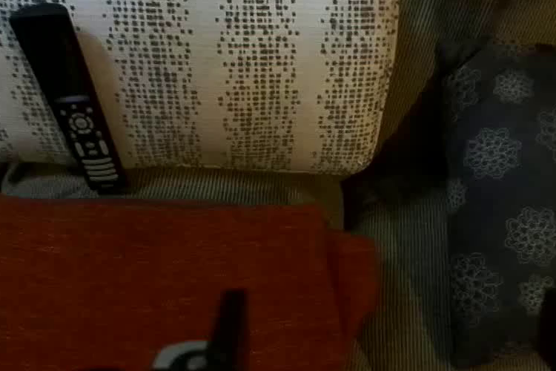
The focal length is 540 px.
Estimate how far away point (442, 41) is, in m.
0.796
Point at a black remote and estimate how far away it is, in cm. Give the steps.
Location: (42, 26)
Edges: (33, 4), (115, 191)
Apparent span = sqrt((115 - 33)^2 + (191 - 4)^2) = 204 px
Physical span: about 23.2 cm
Depth = focal length * physical span / apparent span = 540 * 23.2 / 204 = 61.4 cm
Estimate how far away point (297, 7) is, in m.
0.617
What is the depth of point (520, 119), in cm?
74.4
